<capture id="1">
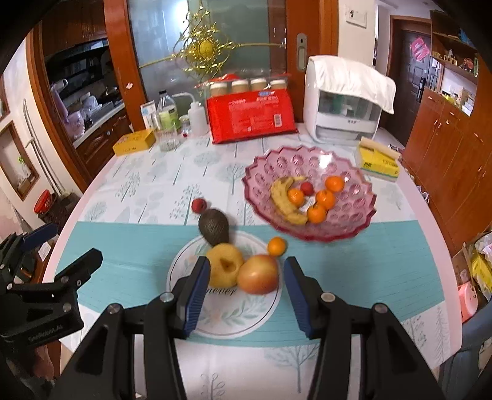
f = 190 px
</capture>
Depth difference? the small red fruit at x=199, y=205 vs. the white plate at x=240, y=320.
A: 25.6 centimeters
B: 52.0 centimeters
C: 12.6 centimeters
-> C: 12.6 centimeters
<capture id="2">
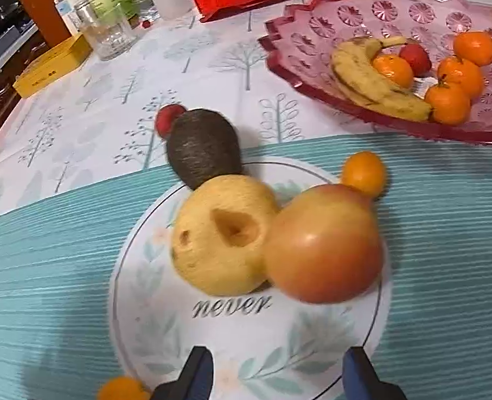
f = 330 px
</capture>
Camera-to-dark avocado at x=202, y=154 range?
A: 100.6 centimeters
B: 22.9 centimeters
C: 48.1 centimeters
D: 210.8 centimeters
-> B: 22.9 centimeters
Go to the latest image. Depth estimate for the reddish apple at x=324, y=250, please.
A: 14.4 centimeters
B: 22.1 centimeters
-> A: 14.4 centimeters
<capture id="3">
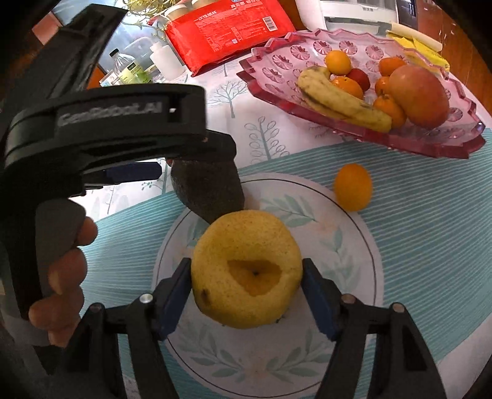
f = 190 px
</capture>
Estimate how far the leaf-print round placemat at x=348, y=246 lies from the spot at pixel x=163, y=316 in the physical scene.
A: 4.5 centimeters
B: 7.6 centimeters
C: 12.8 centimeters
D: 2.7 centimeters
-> C: 12.8 centimeters
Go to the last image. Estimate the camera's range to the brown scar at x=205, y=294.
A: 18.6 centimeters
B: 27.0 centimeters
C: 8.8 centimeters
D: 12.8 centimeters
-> C: 8.8 centimeters
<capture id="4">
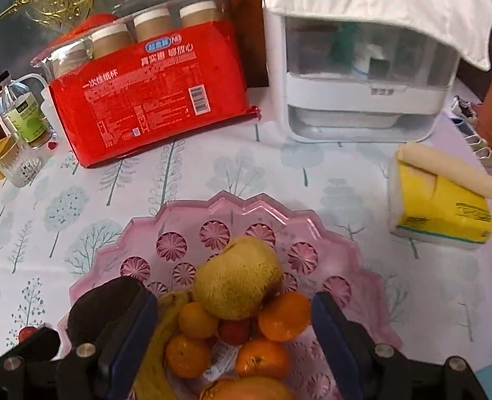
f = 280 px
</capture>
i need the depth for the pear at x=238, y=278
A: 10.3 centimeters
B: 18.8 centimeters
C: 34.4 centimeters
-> B: 18.8 centimeters
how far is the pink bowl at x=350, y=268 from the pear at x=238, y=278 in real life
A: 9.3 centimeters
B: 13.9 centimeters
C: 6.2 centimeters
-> A: 9.3 centimeters
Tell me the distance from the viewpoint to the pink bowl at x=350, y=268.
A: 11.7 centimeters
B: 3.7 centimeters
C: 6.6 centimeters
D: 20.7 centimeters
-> D: 20.7 centimeters
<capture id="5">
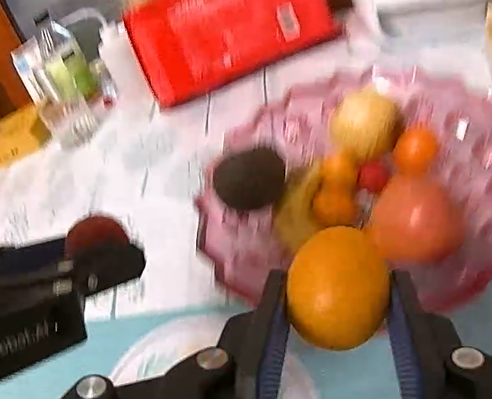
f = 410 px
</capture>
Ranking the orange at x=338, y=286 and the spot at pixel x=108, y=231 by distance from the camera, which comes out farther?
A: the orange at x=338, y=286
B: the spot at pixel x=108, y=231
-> B: the spot at pixel x=108, y=231
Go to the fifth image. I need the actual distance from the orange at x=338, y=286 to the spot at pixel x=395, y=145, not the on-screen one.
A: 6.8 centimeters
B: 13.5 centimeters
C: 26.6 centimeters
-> C: 26.6 centimeters
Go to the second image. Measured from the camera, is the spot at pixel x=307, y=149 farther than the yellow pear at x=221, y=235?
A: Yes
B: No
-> A: Yes
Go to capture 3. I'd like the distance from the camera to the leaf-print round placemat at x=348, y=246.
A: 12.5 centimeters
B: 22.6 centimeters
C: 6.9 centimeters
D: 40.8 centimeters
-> A: 12.5 centimeters
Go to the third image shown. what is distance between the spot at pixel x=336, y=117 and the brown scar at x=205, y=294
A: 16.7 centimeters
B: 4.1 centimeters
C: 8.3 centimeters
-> A: 16.7 centimeters
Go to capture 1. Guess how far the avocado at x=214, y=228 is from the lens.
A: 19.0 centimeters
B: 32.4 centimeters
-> B: 32.4 centimeters
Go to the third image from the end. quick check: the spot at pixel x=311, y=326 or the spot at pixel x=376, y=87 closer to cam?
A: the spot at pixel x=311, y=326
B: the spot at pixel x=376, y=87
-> A: the spot at pixel x=311, y=326
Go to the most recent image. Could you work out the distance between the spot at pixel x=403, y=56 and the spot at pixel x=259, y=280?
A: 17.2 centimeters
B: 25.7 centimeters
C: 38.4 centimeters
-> C: 38.4 centimeters
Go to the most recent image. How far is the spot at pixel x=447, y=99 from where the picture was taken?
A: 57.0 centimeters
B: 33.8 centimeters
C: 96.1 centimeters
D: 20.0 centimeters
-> B: 33.8 centimeters
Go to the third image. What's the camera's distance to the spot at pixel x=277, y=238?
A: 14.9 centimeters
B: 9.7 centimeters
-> B: 9.7 centimeters
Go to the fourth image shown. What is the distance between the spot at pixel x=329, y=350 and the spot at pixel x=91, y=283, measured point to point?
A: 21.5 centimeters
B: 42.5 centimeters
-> A: 21.5 centimeters
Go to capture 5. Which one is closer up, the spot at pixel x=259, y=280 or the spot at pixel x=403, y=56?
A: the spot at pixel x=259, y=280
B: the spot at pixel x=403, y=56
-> A: the spot at pixel x=259, y=280
